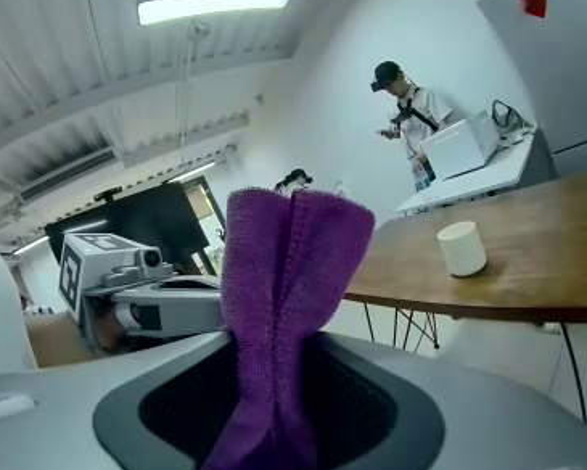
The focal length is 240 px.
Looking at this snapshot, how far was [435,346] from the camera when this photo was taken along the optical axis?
3.973 feet

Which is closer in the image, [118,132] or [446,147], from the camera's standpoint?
[446,147]

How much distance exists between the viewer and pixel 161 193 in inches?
81.00

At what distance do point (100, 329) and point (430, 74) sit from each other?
101.79 inches

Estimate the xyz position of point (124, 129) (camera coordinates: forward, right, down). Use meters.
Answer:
(2.832, -2.407, -1.491)

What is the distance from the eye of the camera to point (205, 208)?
5063 mm

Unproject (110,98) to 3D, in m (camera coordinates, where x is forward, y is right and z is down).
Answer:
(1.870, -1.856, -1.370)

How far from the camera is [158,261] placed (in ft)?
0.75

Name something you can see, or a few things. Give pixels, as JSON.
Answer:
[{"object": "folded cloth", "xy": [283, 292]}]

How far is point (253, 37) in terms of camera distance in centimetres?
238.8

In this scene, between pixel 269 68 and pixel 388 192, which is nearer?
pixel 388 192

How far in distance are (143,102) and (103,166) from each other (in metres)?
1.04

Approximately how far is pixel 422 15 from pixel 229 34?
198.8 cm

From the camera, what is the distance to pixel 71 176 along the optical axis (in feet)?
7.96

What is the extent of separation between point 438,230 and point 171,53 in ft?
9.45

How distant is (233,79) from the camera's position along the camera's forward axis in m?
3.10

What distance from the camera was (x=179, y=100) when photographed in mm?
2901

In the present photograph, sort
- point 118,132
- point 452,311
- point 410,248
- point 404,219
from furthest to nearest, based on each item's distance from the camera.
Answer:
point 118,132 > point 404,219 > point 410,248 > point 452,311
